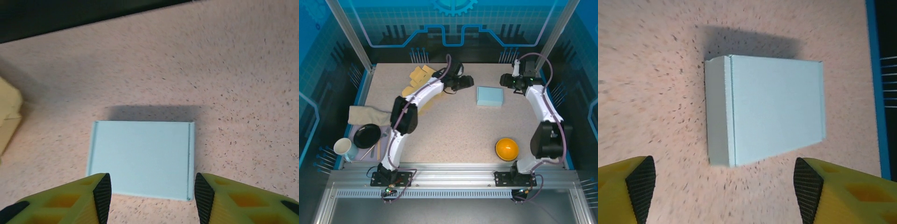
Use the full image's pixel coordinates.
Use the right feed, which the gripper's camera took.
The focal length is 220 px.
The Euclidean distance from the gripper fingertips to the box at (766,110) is 13.8 centimetres.
